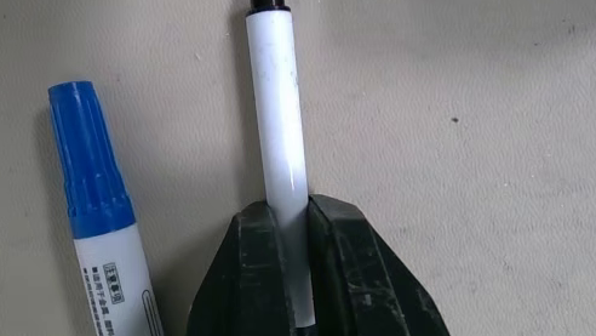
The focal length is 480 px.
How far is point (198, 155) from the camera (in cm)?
10.7
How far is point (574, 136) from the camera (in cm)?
10.4
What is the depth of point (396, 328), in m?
0.06
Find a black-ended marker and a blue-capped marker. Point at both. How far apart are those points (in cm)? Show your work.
Black-ended marker: pixel (278, 100), depth ≈ 10.0 cm
Blue-capped marker: pixel (102, 233), depth ≈ 9.7 cm
Difference across the image ≈ 4.5 cm
Depth difference = 10.0 − 9.7 = 0.3 cm
Total distance = √(difference across the image² + depth difference²) = √(4.5² + 0.3²) = 4.5 cm
